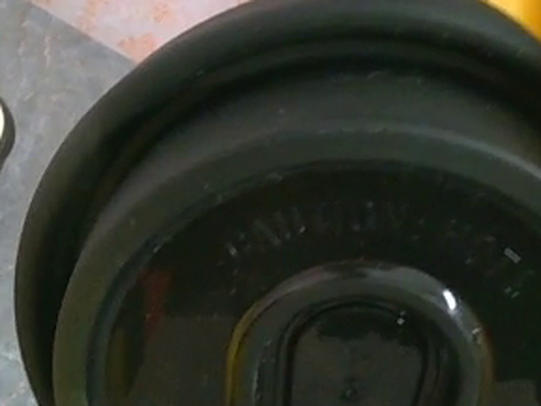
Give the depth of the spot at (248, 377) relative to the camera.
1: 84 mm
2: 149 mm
1: 84 mm

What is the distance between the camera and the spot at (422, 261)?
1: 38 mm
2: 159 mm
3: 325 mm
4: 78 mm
4: 78 mm

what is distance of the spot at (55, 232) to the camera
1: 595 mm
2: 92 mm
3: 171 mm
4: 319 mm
2: 92 mm

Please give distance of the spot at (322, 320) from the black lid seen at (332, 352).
5 mm.

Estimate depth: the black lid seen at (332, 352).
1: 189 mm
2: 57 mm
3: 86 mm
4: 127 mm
3: 86 mm

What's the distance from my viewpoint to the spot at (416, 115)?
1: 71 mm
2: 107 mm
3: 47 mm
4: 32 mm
1: 71 mm

